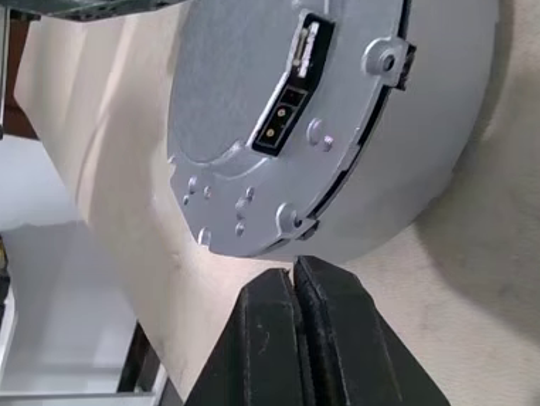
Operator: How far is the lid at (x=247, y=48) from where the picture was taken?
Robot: roughly 13 cm
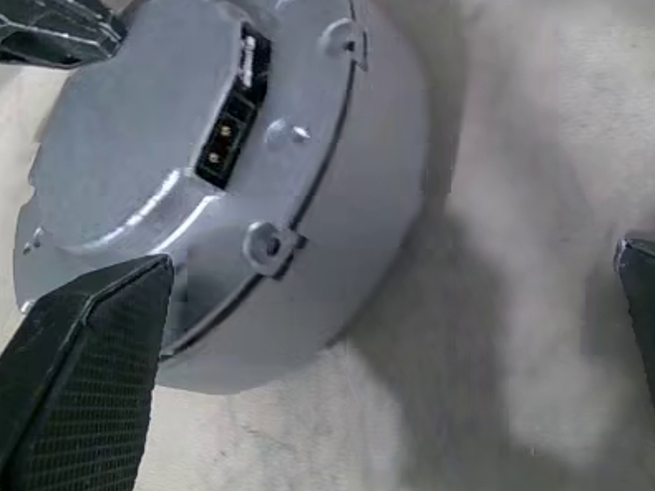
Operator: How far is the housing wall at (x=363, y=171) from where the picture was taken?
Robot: roughly 11 cm
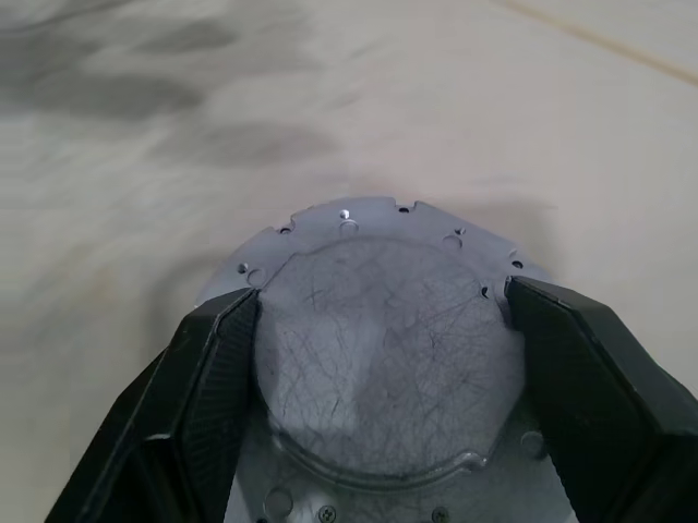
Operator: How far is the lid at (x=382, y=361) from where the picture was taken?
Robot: roughly 9 cm
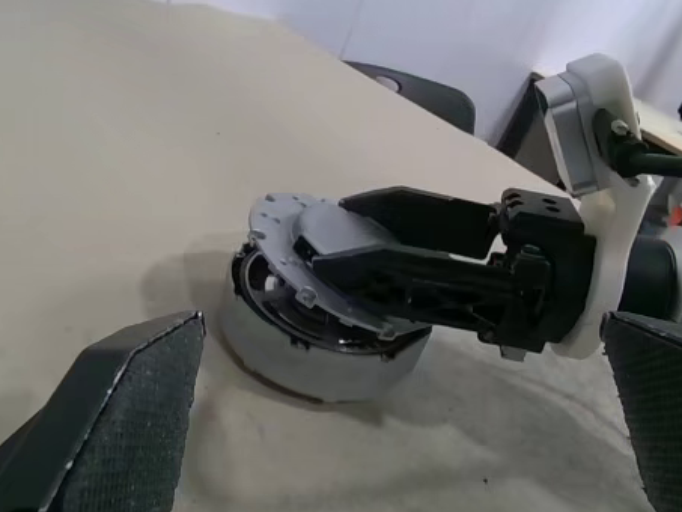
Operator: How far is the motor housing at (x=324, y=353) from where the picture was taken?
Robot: roughly 23 cm
